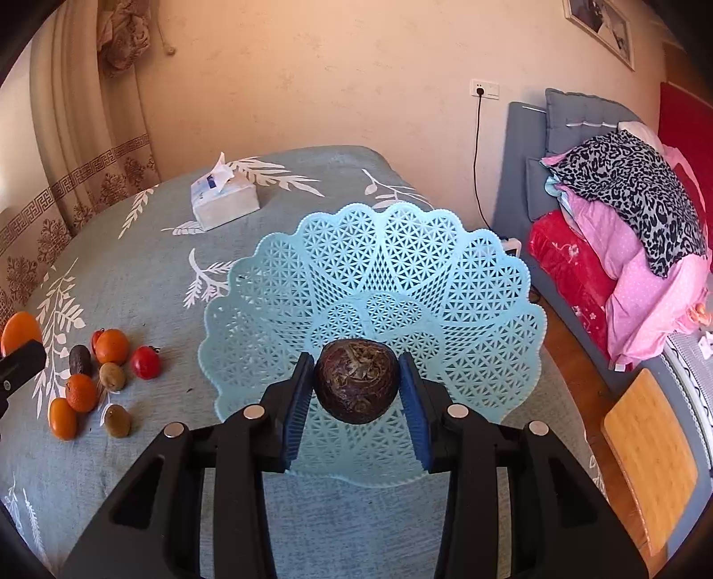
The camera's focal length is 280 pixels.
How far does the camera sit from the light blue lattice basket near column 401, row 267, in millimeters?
about 234 mm
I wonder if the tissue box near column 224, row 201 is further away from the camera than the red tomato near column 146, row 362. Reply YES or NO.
YES
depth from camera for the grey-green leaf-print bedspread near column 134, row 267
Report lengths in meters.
about 0.30 m
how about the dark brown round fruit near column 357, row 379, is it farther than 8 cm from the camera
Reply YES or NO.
YES
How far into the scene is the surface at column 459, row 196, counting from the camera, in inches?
about 52 in
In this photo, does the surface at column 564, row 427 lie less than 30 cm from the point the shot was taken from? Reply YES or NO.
YES
